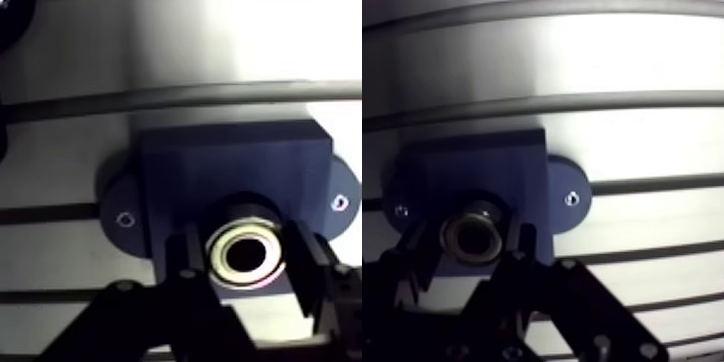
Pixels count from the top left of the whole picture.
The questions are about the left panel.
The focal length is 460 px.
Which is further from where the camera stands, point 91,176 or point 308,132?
point 91,176

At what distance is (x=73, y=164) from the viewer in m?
0.199

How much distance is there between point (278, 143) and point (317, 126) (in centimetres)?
2.3

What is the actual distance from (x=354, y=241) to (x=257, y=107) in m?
0.090

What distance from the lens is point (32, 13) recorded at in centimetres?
16.6

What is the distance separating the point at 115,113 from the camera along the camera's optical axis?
0.624 ft

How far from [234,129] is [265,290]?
7.3 centimetres

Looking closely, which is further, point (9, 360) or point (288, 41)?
point (9, 360)

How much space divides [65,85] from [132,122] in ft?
0.106

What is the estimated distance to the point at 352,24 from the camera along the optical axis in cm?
17.6

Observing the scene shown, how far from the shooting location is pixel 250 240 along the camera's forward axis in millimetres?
175

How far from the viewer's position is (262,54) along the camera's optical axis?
0.181m

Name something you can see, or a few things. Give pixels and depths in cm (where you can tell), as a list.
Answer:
- dark blue housing (228, 174): 17.6 cm
- metal ring bearing (246, 257)

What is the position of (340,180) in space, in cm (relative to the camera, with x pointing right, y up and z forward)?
(7.0, 0.1, 19.6)

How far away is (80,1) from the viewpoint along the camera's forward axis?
169 millimetres

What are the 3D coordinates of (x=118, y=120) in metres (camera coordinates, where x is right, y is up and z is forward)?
(-0.026, 0.026, 0.192)

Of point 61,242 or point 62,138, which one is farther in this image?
point 61,242

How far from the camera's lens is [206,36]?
0.177 meters
